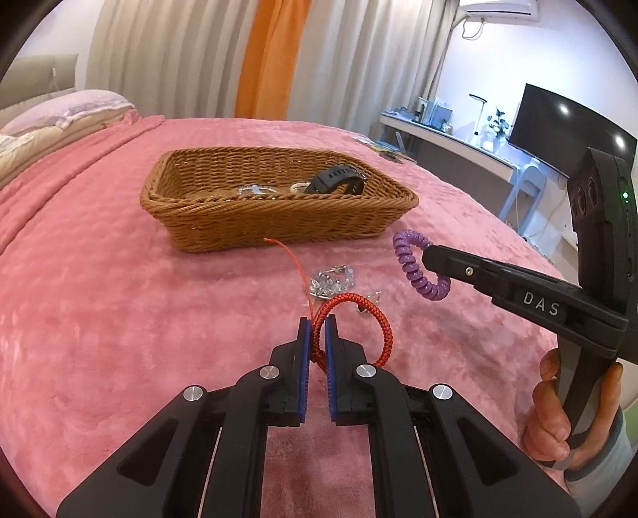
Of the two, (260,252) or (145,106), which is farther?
(145,106)

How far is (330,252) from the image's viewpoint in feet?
0.801

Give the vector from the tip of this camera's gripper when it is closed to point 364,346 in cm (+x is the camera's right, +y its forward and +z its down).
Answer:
(3.1, 3.1, 2.2)

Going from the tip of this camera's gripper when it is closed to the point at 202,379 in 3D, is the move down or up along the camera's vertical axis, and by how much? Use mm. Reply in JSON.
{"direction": "down", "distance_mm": 31}

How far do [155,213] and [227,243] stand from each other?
0.075m

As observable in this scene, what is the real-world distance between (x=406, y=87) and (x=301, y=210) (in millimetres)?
2368

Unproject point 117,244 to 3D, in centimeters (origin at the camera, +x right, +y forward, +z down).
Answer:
(-20.2, 18.4, -2.0)

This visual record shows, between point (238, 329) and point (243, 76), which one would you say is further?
point (243, 76)

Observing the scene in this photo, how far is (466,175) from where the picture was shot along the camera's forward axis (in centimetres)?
156.7

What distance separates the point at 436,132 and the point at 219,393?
69.13 inches

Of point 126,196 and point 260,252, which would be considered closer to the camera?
point 260,252

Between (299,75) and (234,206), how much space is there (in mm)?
1974

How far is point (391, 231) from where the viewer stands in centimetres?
31.2

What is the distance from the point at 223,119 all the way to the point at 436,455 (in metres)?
1.339

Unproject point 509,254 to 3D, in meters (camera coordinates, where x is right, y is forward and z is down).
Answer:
(0.366, 0.369, -0.018)

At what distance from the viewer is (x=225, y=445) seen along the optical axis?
0.149ft

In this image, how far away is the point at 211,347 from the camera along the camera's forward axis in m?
0.135

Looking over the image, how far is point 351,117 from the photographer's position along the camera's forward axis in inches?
71.40

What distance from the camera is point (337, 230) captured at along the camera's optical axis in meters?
0.253

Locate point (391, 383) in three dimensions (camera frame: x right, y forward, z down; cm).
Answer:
(2.4, 7.2, 3.9)

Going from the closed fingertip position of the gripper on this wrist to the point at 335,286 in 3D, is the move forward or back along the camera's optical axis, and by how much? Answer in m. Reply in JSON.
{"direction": "forward", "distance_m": 0.062}

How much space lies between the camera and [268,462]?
3.52 inches

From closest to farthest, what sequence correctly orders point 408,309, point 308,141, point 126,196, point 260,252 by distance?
point 408,309, point 260,252, point 126,196, point 308,141

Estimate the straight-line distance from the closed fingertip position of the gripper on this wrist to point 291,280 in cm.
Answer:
7.6

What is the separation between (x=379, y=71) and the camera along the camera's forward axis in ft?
5.222

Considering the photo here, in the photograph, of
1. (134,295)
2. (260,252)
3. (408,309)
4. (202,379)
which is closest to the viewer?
(202,379)

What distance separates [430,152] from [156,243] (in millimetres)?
2304
